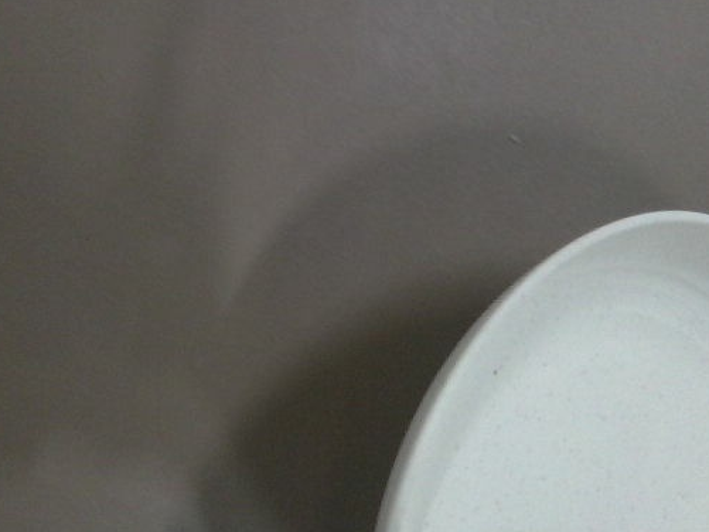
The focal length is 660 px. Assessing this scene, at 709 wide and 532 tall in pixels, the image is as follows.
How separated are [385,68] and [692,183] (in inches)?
5.08

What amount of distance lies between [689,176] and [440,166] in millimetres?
105

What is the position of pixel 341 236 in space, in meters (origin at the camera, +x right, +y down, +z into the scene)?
(-0.004, -0.008, 0.187)

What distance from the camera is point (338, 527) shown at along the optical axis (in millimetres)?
191

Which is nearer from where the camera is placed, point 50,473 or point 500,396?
point 50,473

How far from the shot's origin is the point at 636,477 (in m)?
0.21

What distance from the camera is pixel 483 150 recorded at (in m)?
0.20

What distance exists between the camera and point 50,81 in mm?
154

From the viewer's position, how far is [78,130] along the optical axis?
0.515 ft

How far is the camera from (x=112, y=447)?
0.536ft

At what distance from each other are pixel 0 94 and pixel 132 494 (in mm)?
103

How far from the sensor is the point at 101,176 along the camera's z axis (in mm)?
159

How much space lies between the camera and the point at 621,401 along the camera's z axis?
205 millimetres

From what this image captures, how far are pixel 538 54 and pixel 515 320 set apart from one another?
3.60 inches

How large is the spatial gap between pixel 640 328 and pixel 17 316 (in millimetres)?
177

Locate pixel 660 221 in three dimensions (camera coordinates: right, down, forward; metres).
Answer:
(0.084, -0.012, 0.187)

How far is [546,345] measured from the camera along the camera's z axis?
0.19 m

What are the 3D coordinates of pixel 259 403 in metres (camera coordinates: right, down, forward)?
(-0.026, 0.038, 0.179)

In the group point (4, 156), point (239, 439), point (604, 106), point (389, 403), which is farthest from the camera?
point (604, 106)

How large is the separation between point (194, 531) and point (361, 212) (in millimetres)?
98

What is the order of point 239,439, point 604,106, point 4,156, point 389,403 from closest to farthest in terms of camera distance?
point 4,156 → point 239,439 → point 389,403 → point 604,106

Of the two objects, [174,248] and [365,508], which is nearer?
[174,248]

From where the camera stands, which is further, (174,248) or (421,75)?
(421,75)
